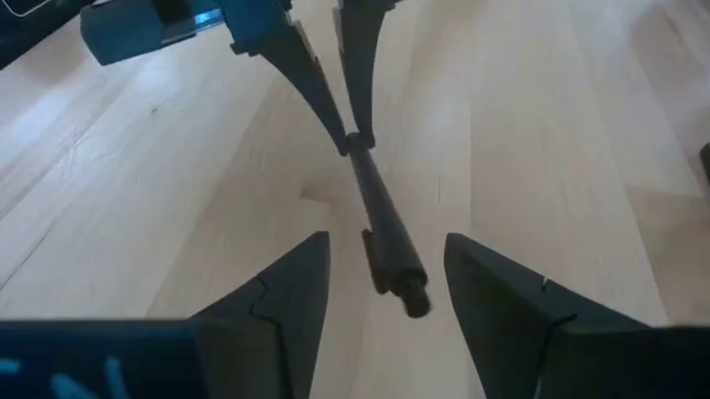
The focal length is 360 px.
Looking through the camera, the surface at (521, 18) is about 34 cm away.
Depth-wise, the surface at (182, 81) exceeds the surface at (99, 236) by 8 cm.
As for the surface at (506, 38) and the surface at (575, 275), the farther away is the surface at (506, 38).
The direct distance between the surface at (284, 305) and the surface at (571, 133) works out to 25 cm.
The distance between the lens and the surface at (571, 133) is 24 cm.
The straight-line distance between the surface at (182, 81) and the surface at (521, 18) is 31 cm.
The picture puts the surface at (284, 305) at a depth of 7 cm.
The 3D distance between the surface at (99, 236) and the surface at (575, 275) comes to 24 cm.
